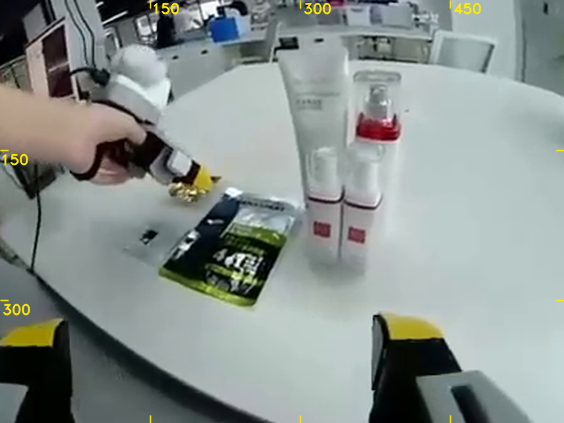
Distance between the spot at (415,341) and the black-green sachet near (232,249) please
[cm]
A straight line from the spot at (415,341) to the black-green sachet near (232,249) would be 24.1cm long.
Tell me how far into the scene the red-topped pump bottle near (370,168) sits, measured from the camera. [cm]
The z-distance from the camera to the red-topped pump bottle near (370,168) is 20.4cm.
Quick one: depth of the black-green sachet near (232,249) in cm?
The black-green sachet near (232,249) has a depth from the camera of 30.6cm.
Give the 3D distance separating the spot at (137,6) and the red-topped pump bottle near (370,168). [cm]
The distance of the spot at (137,6) from the red-topped pump bottle near (370,168) is about 589.7cm.
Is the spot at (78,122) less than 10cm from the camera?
No.
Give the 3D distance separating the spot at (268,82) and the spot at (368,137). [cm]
The spot at (268,82) and the spot at (368,137) are 75.1cm apart.
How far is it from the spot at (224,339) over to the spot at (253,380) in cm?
Straight-line distance, the spot at (224,339) to the spot at (253,380): 4.7cm.
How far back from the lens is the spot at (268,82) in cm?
From where the picture was taken, the spot at (268,82) is about 87.2cm away.
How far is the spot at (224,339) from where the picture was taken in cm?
From the lens, the spot at (224,339) is about 22.6cm away.
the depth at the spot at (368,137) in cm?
Relative to the camera, the spot at (368,137) sits at a depth of 22.1cm.
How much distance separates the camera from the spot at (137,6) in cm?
The spot at (137,6) lies at roughly 385.1cm from the camera.
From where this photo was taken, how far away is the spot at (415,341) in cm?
The distance between the lens and the spot at (415,341) is 8.8cm.
